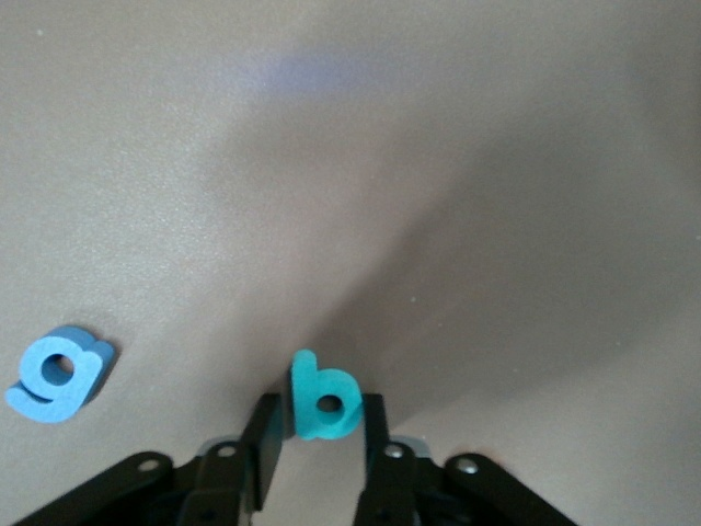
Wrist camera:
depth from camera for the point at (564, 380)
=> 0.162 meters, roughly.
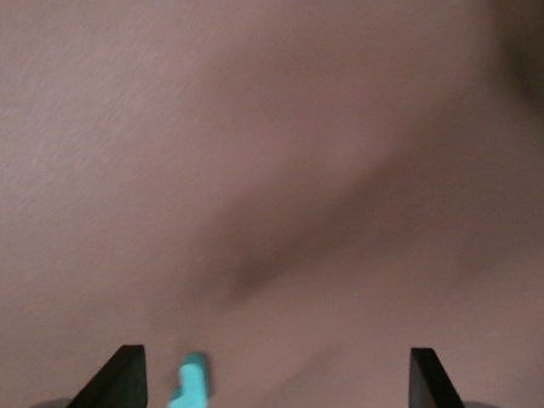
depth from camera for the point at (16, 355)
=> 0.215 meters, roughly.
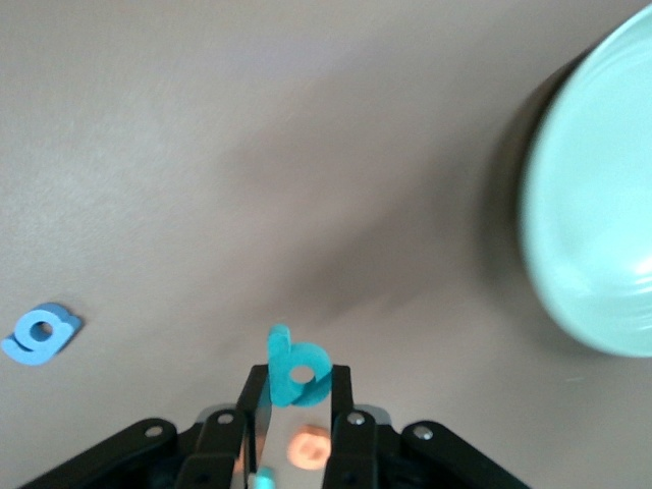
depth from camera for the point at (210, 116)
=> 0.195 meters, roughly.
